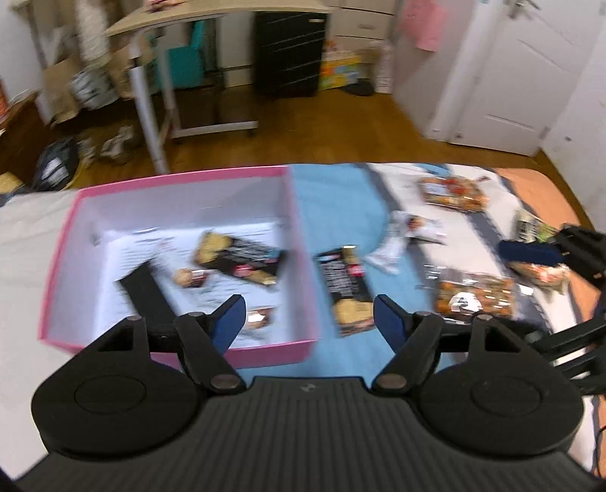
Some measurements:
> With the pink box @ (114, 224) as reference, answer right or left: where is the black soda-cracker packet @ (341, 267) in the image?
right
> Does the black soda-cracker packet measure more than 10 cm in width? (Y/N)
N
